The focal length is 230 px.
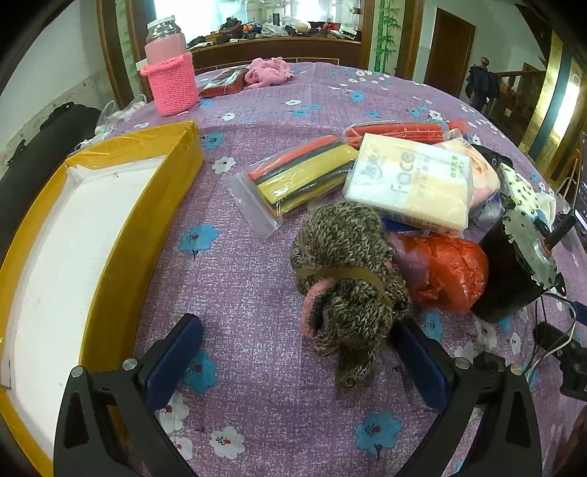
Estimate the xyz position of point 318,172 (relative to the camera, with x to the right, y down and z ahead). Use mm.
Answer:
(18, -60, 169)

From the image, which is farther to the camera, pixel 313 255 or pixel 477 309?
pixel 477 309

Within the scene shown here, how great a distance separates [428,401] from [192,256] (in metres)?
0.162

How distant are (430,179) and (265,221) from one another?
0.387 ft

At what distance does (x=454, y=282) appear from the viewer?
0.097m

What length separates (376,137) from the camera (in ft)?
0.447

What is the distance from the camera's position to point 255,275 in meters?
0.144

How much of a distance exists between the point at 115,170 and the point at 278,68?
40.2 cm

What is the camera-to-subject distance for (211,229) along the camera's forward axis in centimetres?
16.4

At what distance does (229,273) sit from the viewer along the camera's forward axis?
144mm

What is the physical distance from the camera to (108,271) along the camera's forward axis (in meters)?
0.092

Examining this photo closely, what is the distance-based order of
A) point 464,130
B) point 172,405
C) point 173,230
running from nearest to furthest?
point 172,405 < point 173,230 < point 464,130

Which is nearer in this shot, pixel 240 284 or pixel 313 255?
pixel 313 255

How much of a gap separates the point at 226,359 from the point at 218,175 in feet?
0.541

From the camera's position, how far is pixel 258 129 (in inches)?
9.97

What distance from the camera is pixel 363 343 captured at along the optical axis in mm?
82

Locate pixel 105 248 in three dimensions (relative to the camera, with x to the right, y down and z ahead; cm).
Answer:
(-17.0, 0.0, 14.9)

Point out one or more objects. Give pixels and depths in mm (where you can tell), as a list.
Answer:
- pink knitted jar (169, 77): 254 mm
- yellow-edged white tray (73, 235)
- orange plastic bag (451, 272): 98 mm
- tissue pack (411, 184): 116 mm
